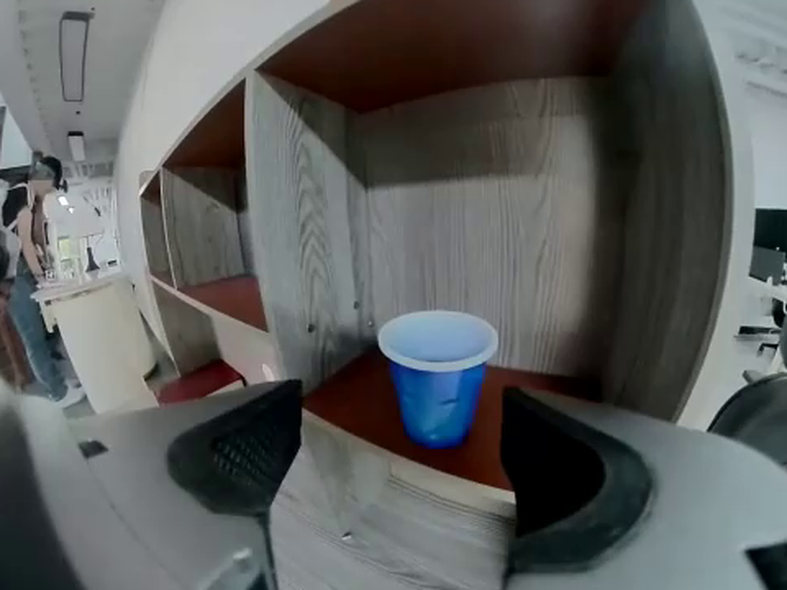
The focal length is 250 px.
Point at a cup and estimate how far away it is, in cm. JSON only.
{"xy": [440, 374], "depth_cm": 12.2}
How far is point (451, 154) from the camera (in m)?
0.22
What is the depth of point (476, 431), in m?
0.15
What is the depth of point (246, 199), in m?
0.39
